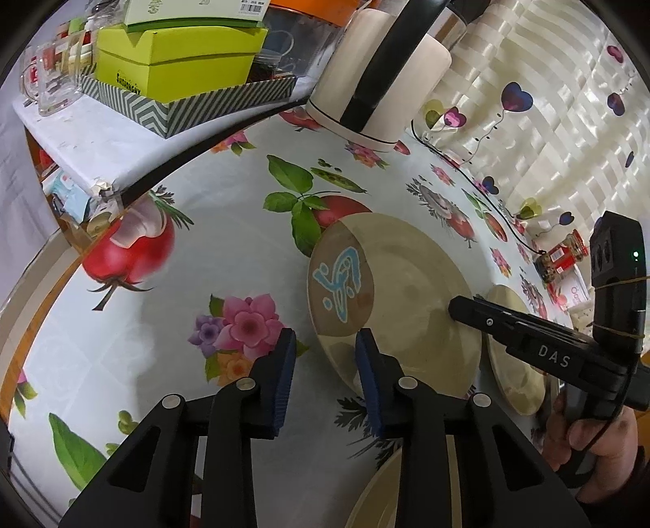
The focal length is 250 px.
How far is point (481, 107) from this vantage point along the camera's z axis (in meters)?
0.332

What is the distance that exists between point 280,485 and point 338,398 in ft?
0.192

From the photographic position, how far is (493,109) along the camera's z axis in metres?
0.310

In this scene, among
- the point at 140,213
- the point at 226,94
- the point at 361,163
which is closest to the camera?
the point at 140,213

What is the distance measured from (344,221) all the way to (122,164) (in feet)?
0.612

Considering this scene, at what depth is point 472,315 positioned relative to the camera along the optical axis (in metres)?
0.151

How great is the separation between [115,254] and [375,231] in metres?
0.175

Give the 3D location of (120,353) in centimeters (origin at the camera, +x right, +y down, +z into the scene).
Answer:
(-10.0, 4.0, 8.9)

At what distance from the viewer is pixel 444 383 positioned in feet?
0.457

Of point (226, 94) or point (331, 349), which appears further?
point (226, 94)

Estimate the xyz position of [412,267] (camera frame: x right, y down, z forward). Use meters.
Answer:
(0.068, -0.004, 0.184)

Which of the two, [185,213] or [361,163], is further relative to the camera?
[361,163]

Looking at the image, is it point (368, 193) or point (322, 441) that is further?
point (368, 193)

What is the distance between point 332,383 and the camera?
0.127m

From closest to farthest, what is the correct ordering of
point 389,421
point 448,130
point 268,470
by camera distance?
1. point 389,421
2. point 268,470
3. point 448,130

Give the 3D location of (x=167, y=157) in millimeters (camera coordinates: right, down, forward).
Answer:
(-137, -102, 173)

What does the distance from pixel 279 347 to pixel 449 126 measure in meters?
0.534

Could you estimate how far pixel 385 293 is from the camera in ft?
0.535

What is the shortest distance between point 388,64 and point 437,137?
30.3cm

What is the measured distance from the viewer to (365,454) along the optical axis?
0.364 feet

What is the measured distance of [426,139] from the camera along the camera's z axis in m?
0.439

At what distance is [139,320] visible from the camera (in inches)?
3.98

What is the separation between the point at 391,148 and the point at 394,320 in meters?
0.263
